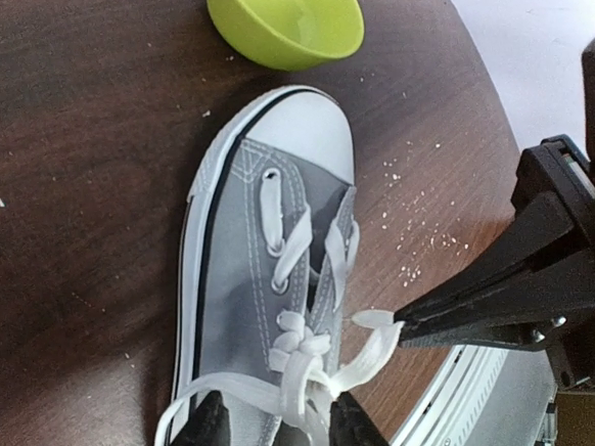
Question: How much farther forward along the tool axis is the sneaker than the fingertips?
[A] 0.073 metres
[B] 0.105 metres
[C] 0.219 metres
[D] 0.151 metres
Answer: A

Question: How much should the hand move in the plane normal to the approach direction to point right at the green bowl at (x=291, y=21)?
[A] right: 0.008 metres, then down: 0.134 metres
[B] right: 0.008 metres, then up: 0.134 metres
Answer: B

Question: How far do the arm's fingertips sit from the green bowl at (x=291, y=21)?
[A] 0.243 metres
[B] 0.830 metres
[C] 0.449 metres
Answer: A

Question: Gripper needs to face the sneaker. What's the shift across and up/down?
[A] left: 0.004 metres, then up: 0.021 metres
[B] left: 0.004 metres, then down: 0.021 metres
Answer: A

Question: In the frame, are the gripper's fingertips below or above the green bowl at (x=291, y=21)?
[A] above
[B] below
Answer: B

